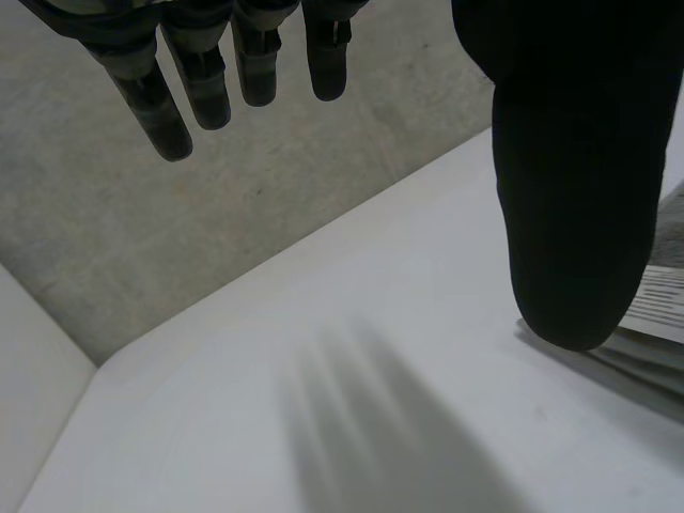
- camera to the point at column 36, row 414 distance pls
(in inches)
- 18.8 in
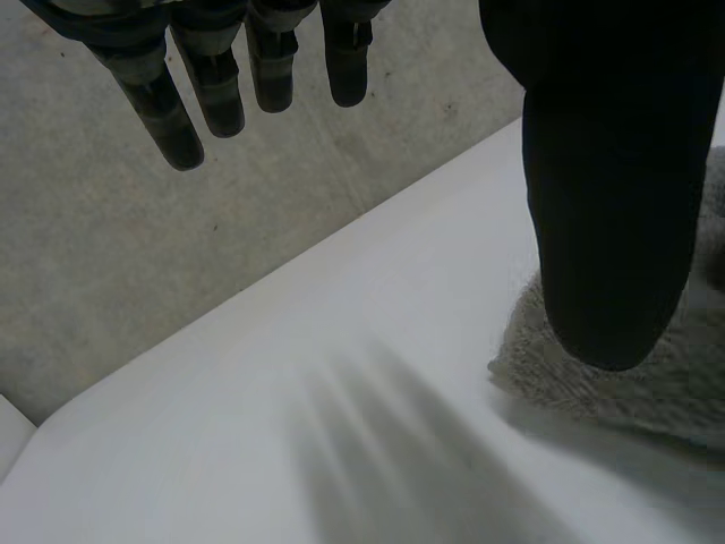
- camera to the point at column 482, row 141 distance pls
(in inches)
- 29.9 in
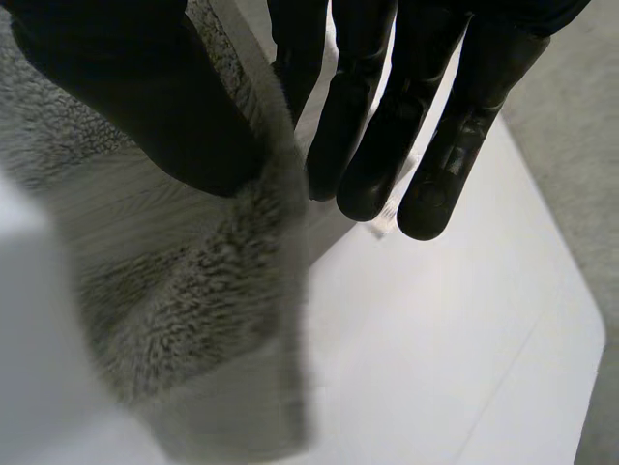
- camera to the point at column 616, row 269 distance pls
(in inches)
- 22.2 in
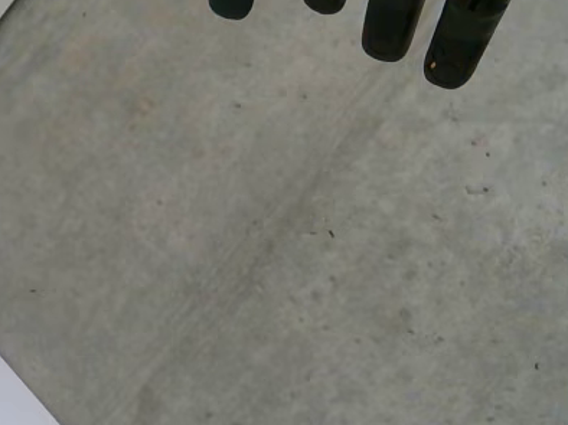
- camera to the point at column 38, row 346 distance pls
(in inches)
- 30.1 in
